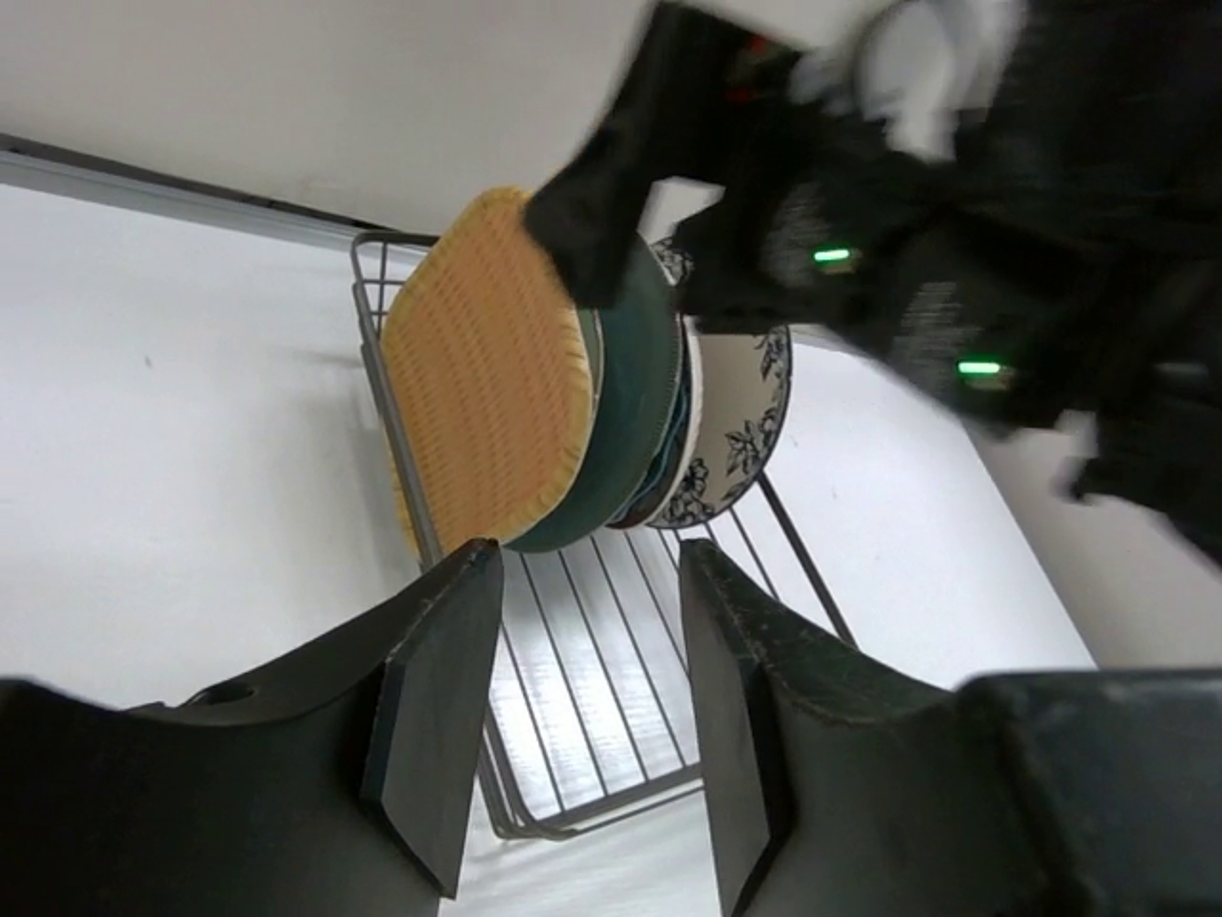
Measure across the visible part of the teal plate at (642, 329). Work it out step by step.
Real size: about 16.4 cm
Edges: (565, 545), (668, 282)
Size in the image = sqrt((668 - 565)^2 + (545 - 282)^2) = 282 px
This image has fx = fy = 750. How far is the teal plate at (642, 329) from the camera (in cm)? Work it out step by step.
Distance from the camera = focal length * real size / size in the image = 750 * 16.4 / 282 = 43.6 cm
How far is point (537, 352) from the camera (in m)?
0.389
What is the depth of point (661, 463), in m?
0.443
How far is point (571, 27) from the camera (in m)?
0.572
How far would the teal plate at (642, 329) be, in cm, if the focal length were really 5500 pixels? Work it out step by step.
Distance from the camera = focal length * real size / size in the image = 5500 * 16.4 / 282 = 319.9 cm
